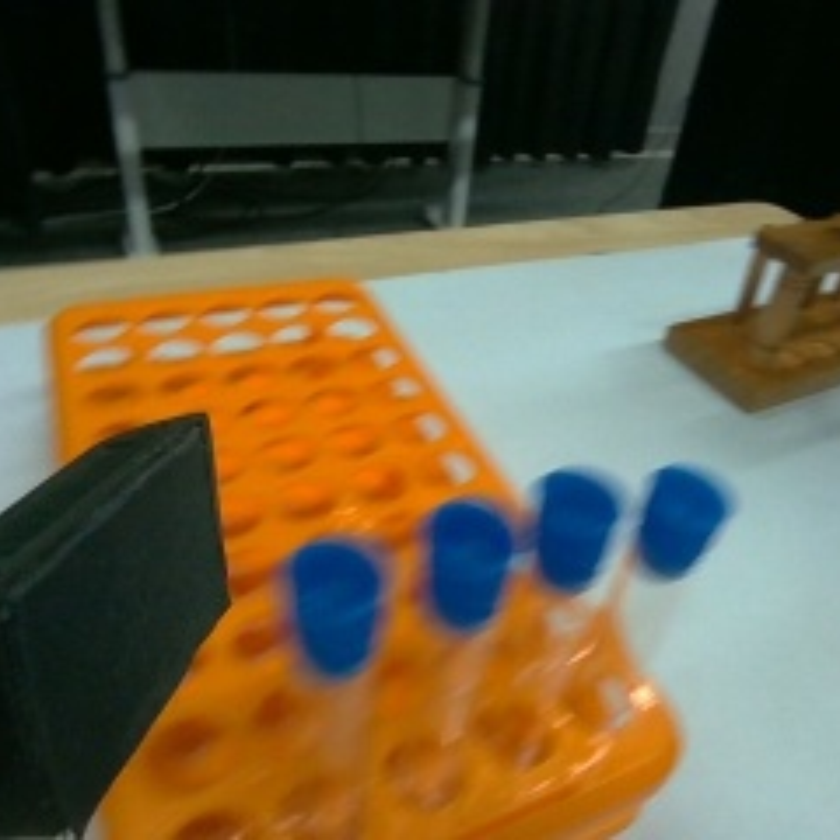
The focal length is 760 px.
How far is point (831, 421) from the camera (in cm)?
39.1
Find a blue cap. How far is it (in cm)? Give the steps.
Position in the image: (687, 502)
Edge pixels: (658, 576), (700, 472)
Apparent size = √((700 - 658)² + (576 - 472)²) = 112 px
Actual size ≈ 2.2 cm
Depth = focal length · actual size / apparent size = 760 · 2.2 / 112 = 14.9 cm
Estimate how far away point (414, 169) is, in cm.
233.7
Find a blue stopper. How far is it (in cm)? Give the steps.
Position in the image: (579, 505)
Edge pixels: (566, 589), (584, 475)
Apparent size = √((584 - 566)² + (589 - 475)²) = 115 px
Actual size ≈ 2.1 cm
Depth = focal length · actual size / apparent size = 760 · 2.1 / 115 = 13.9 cm
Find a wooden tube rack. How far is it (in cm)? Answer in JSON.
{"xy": [824, 327], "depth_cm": 44.4}
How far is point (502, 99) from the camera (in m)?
2.36
